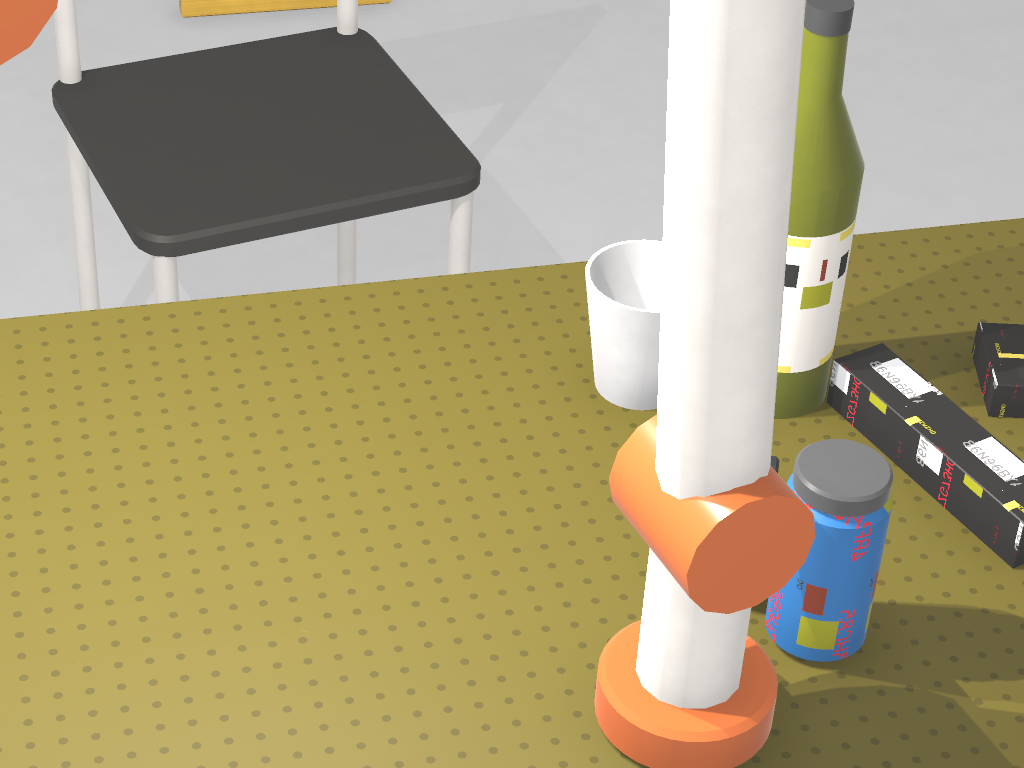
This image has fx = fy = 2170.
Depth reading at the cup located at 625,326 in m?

1.45

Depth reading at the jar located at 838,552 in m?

1.25

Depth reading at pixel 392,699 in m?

1.27

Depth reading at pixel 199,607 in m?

1.33

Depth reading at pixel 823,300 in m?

1.45

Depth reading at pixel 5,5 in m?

0.79

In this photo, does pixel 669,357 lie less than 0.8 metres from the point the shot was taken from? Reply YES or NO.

NO.

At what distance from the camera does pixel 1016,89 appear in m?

3.83

